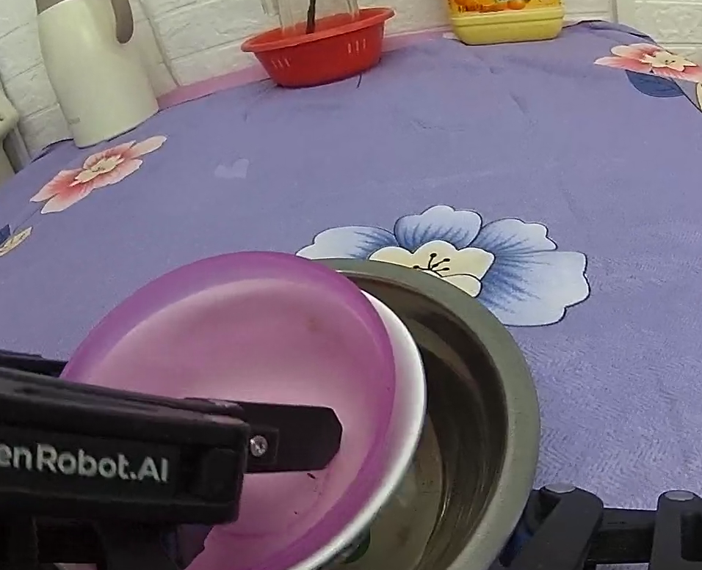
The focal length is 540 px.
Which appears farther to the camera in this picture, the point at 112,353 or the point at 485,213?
the point at 485,213

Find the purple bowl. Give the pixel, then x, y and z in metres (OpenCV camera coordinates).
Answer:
(242, 380), at (-0.031, 0.027, 0.150)

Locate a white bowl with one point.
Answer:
[405, 430]

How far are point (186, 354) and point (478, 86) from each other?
1.322ft

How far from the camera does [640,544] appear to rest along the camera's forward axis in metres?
0.077

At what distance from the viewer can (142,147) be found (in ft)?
1.820

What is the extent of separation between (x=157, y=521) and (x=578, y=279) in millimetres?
195

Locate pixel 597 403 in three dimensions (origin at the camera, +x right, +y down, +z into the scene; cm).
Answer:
(8.2, 3.8, 16.5)

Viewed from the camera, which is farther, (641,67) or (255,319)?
(641,67)

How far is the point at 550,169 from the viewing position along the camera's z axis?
0.304m

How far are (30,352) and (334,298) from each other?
23.2cm

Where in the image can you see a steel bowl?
[482, 408]

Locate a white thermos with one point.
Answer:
(93, 52)

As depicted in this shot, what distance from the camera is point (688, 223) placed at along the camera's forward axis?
0.769ft

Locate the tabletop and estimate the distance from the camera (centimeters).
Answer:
(675,307), 19.2 centimeters

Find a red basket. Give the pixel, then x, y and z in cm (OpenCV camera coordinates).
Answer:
(318, 46), at (-3.5, -25.9, 55.2)

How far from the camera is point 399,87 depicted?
51.0 cm

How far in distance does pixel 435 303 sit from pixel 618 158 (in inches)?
9.05

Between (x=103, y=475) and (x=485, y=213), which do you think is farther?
(x=485, y=213)

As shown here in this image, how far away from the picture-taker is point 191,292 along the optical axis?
15.1 centimetres

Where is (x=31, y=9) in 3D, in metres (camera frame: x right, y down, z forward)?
(-0.494, -0.443, 0.667)

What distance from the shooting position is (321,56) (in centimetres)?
56.2

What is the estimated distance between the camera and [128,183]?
464 millimetres
